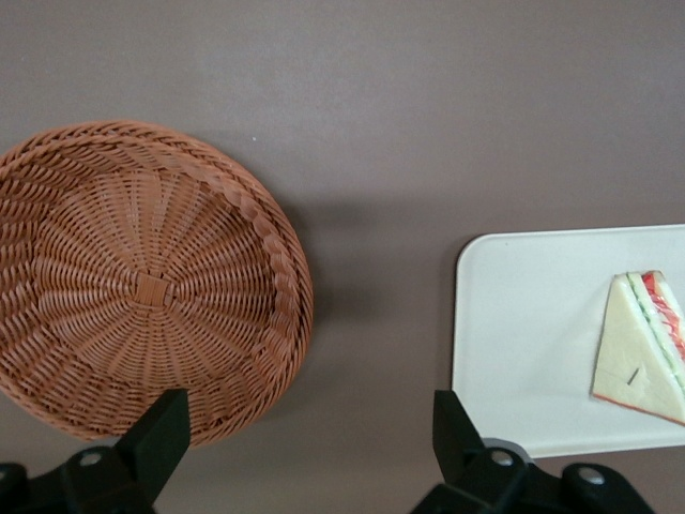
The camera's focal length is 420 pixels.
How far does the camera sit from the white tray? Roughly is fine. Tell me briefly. It's about 431 mm away.
